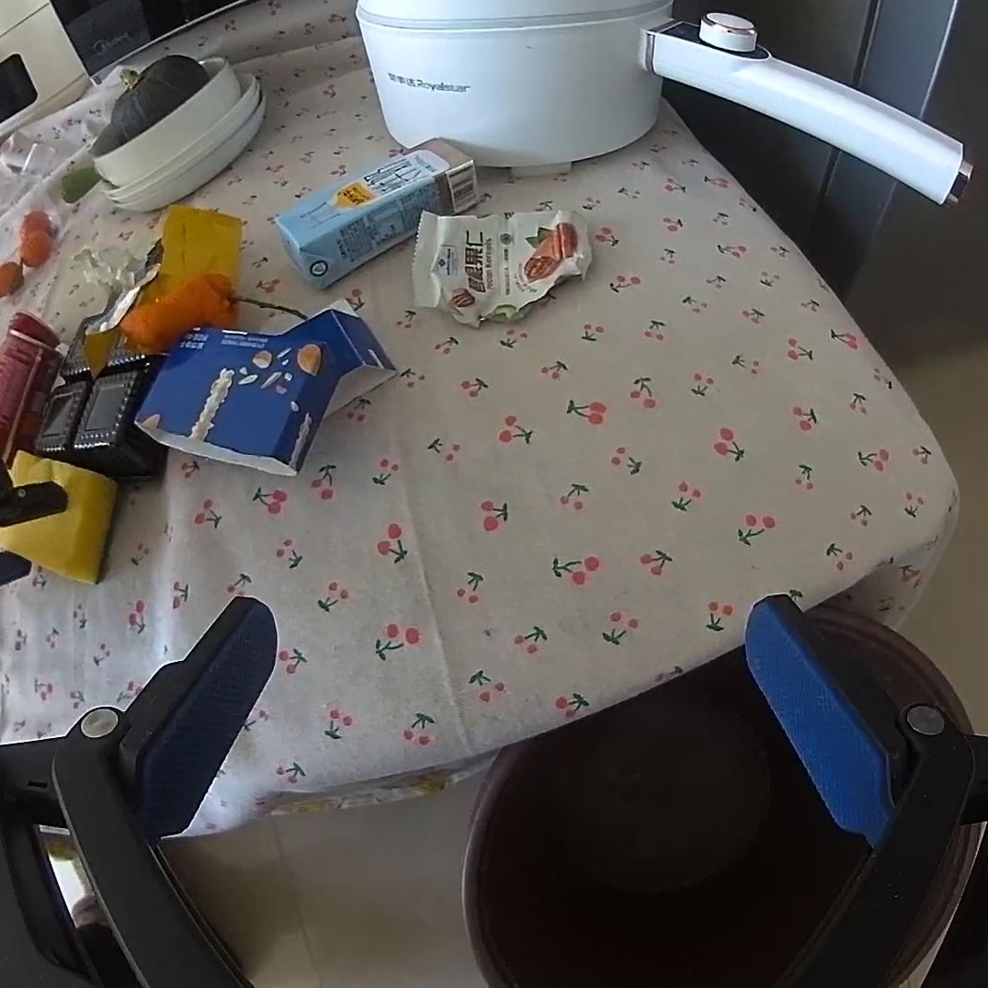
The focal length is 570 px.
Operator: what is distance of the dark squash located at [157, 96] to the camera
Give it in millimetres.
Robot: 336 mm
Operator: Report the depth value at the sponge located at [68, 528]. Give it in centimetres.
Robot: 22.8 cm
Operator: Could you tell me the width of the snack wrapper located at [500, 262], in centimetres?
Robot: 9.6 cm
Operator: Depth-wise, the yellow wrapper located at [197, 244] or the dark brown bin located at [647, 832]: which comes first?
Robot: the yellow wrapper
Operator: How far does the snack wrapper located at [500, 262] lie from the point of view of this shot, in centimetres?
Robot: 30.6 cm
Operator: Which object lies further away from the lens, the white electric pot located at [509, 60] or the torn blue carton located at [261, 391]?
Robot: the white electric pot
